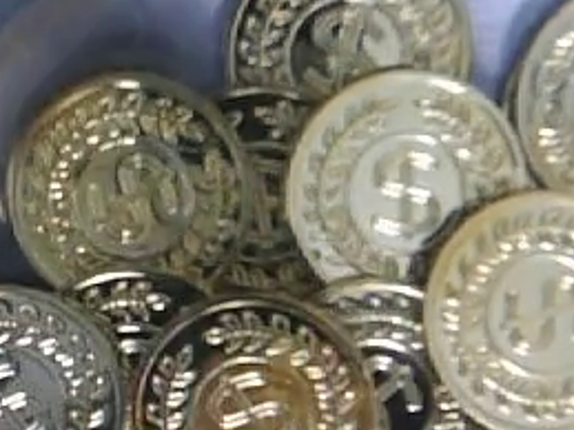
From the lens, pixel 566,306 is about 0.156 m away.
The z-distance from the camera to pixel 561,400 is 0.157 m.
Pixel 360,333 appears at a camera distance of 0.156 m.
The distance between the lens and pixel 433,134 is 0.155 m.
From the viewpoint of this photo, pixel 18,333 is 0.154 m away.
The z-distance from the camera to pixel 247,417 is 0.154 m.
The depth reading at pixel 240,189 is 0.154 m.
